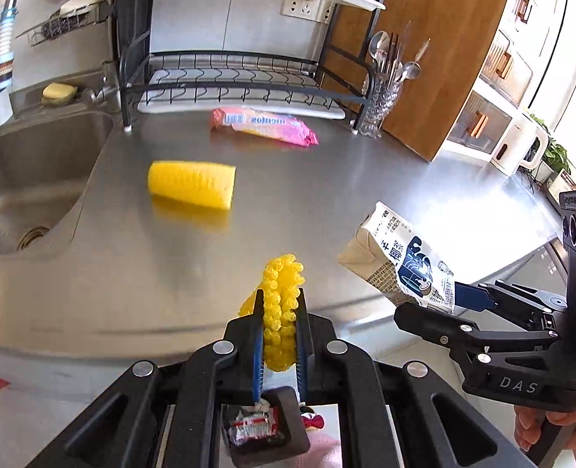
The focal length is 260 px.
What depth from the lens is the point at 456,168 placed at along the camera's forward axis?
524 millimetres

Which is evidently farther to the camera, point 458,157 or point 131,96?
point 458,157

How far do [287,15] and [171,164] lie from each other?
493 mm

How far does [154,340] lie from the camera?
0.168 m

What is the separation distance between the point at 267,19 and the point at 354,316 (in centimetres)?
61.9

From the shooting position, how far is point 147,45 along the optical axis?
379 mm

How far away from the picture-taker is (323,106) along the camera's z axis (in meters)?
0.442

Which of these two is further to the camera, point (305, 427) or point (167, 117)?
point (305, 427)

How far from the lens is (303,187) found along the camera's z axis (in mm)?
322

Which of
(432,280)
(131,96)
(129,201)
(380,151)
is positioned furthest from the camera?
(380,151)

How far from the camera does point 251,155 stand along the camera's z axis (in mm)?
345

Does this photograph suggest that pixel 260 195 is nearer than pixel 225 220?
No

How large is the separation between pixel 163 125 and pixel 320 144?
25.9 centimetres

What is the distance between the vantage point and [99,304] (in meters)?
0.169

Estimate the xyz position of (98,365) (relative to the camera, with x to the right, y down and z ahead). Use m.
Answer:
(-0.152, 0.108, 0.149)

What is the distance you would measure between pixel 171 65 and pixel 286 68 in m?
0.274

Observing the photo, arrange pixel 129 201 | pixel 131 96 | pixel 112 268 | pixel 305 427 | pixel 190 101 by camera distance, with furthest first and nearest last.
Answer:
pixel 305 427
pixel 190 101
pixel 131 96
pixel 129 201
pixel 112 268

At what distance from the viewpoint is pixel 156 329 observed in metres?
0.174

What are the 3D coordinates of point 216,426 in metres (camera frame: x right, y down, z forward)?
(-0.016, 0.044, 0.046)

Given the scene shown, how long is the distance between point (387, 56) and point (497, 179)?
55.6cm

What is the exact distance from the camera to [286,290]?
103 millimetres

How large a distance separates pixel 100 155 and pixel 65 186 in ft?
1.156

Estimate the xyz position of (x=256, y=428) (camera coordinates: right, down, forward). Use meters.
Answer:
(-0.084, 0.544, 0.575)
